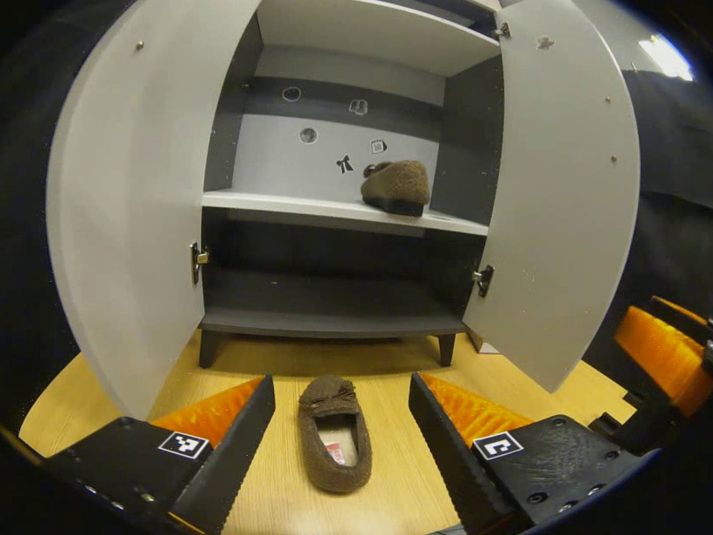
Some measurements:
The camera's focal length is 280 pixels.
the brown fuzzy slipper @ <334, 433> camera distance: 29 cm
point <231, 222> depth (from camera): 58 cm
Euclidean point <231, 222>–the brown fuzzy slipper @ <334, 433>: 52 cm
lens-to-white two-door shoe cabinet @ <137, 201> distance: 16 cm
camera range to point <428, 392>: 12 cm
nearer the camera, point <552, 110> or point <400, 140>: Point <552, 110>
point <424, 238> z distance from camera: 67 cm
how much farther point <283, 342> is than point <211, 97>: 27 cm
